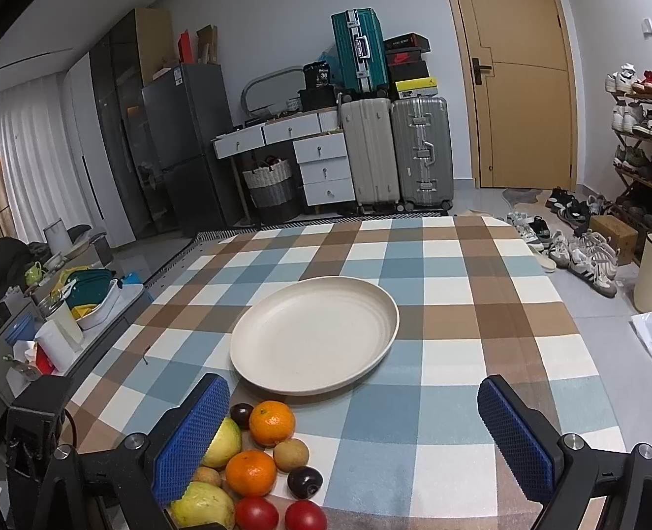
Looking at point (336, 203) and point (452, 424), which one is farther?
point (336, 203)

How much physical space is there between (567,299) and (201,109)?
2519 mm

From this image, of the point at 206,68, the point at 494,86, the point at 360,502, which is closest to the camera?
the point at 360,502

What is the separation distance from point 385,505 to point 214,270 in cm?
53.3

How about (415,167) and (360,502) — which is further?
(415,167)

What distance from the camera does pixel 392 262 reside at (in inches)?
18.60

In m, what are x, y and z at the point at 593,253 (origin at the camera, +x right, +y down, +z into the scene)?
(1.130, -0.085, 0.918)

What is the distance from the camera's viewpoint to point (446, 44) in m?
1.616

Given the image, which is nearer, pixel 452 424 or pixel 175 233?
pixel 452 424

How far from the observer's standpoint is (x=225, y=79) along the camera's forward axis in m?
2.147

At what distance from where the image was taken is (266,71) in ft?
6.704

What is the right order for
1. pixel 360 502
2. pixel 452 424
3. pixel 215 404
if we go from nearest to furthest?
pixel 215 404 < pixel 360 502 < pixel 452 424

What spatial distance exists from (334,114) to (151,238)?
2.218 meters

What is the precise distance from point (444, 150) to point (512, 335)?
1.615 metres

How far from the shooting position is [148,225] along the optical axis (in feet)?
8.900

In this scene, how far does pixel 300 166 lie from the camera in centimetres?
195.0

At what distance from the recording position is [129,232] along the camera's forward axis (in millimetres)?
2793

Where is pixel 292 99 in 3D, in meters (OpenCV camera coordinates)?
(-0.276, -1.243, 2.019)

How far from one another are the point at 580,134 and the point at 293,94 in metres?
2.261

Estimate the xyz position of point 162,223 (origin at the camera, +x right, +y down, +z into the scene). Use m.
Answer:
(-1.608, -0.438, 2.651)

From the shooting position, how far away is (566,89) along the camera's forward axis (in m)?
1.437

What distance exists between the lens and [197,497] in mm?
149

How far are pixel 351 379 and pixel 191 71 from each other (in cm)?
243.8
